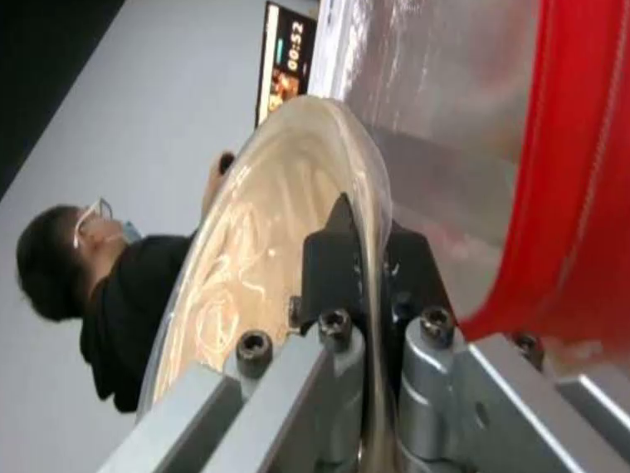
<question>Let me know the depth of the bowl at column 265, row 225. Write 'missing' for anything that's not in the picture.</question>
<answer>About 0.6 ft.</answer>
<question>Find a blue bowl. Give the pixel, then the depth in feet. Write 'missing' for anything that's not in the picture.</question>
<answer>missing</answer>
